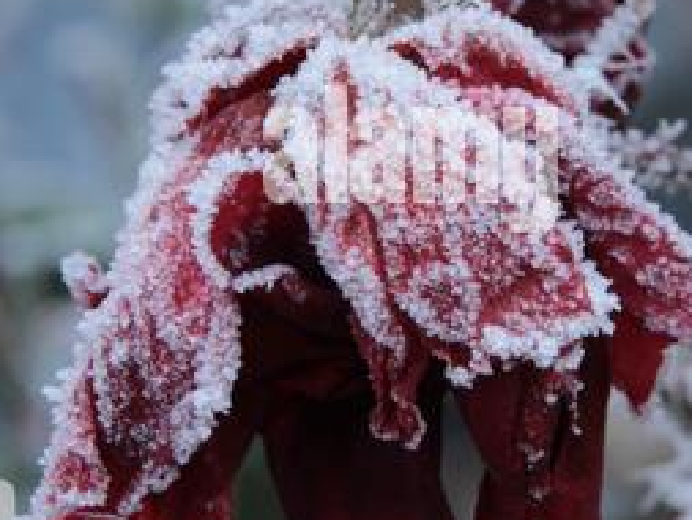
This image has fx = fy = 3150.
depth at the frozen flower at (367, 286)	0.25 m.
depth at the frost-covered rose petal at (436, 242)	0.25 m.
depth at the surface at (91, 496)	0.25 m.
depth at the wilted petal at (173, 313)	0.25 m.
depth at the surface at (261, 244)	0.25 m.
